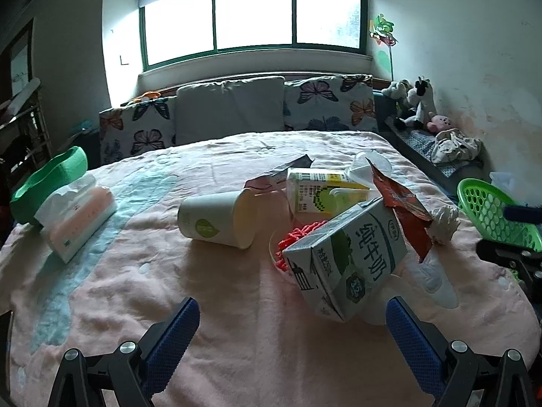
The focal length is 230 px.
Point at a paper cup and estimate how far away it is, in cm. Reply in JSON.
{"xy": [223, 218], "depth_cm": 23.2}
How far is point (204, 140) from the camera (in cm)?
106.4
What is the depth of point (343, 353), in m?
0.18
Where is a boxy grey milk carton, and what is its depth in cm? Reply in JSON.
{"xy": [340, 264], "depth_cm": 15.9}
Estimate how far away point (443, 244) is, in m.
0.28
